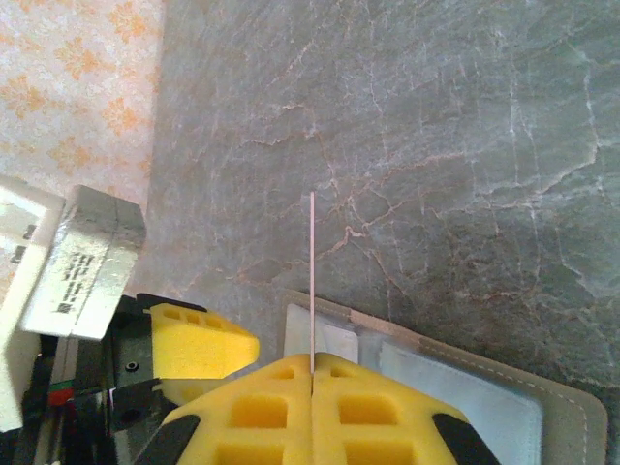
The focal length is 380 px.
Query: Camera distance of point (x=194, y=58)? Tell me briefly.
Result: The camera is 40.1 cm from point (x=194, y=58).
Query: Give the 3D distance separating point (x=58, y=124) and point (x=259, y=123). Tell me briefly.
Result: ~45.0 cm
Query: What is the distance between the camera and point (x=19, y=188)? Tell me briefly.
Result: Maybe 11.0 cm.
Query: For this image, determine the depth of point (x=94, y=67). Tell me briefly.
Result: Close to 56.8 cm.
